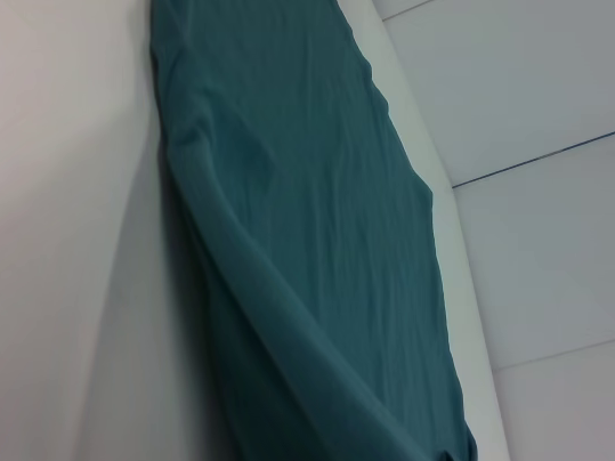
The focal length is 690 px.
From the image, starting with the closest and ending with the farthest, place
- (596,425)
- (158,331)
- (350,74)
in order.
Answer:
1. (158,331)
2. (350,74)
3. (596,425)

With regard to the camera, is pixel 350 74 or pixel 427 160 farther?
pixel 427 160

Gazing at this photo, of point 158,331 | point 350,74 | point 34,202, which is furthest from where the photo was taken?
point 350,74

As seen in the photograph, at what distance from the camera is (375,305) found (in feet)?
1.666

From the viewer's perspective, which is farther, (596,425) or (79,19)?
(596,425)

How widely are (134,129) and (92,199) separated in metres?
0.047

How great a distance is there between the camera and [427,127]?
117.2cm

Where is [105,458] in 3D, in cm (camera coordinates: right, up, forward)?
(-5.7, -6.5, 19.9)

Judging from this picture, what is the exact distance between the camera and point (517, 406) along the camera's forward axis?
1012 millimetres

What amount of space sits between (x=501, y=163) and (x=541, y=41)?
9.65 inches

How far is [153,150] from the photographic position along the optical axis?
0.901 feet

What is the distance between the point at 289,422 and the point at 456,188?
42.12 inches

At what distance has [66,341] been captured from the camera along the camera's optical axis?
0.649 ft

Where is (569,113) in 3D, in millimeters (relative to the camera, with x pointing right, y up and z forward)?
(435, 194, 1157)

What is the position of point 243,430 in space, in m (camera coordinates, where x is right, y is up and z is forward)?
(-0.024, -0.075, 0.262)

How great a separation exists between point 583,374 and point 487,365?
0.434ft

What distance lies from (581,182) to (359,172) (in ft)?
2.319

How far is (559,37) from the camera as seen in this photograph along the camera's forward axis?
3.453 feet

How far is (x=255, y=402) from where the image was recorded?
10.28 inches

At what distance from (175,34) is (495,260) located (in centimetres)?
93.8

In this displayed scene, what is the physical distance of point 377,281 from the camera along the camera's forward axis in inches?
20.98

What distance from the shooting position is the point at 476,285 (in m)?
1.154

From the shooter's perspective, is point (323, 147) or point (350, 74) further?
point (350, 74)
